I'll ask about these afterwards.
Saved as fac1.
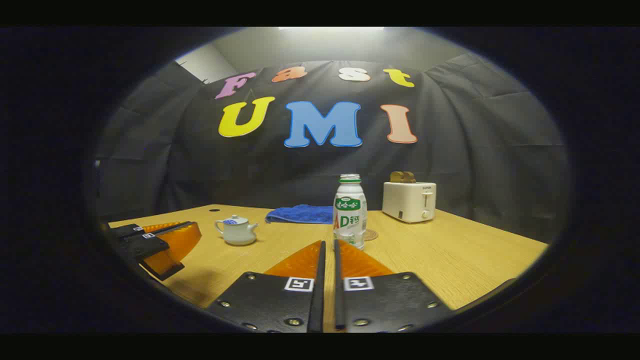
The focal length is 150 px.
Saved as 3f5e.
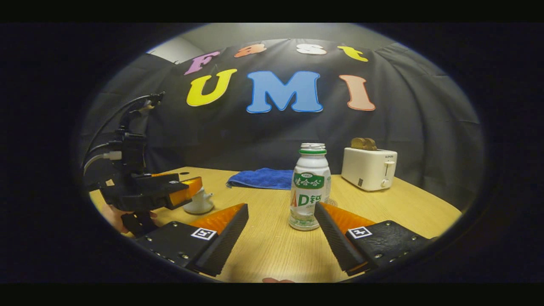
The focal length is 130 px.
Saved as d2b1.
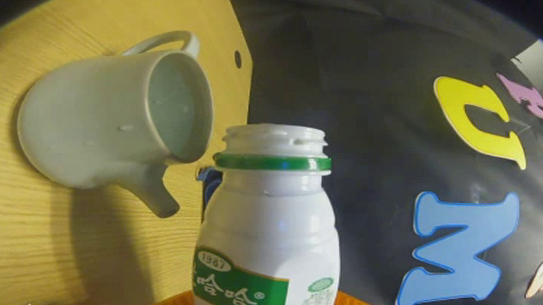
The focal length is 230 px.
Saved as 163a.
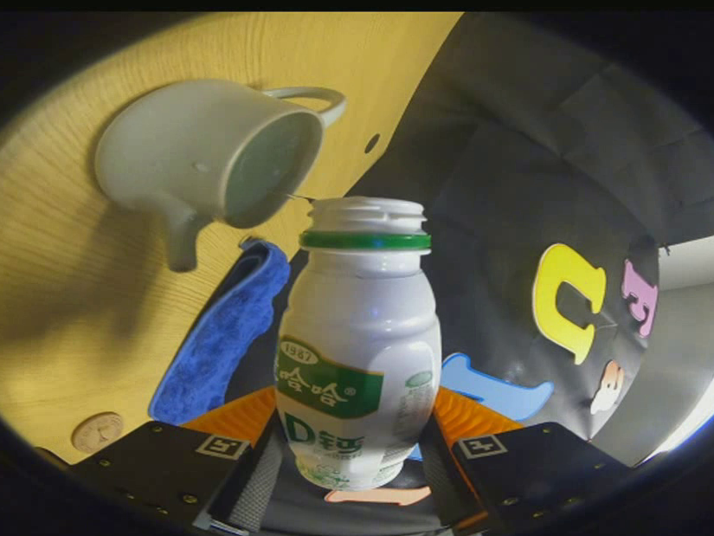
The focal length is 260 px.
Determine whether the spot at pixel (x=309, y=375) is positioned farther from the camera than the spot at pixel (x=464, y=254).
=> No.
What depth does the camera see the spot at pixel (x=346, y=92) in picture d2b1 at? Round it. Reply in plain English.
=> The range from the camera to the spot at pixel (x=346, y=92) in picture d2b1 is 0.56 m.
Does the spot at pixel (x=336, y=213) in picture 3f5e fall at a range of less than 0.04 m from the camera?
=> No.
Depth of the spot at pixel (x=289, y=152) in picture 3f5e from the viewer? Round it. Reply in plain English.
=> The camera sees the spot at pixel (x=289, y=152) in picture 3f5e at a depth of 0.57 m.
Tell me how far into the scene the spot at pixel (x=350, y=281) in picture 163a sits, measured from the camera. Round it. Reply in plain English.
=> The picture puts the spot at pixel (x=350, y=281) in picture 163a at a depth of 0.08 m.
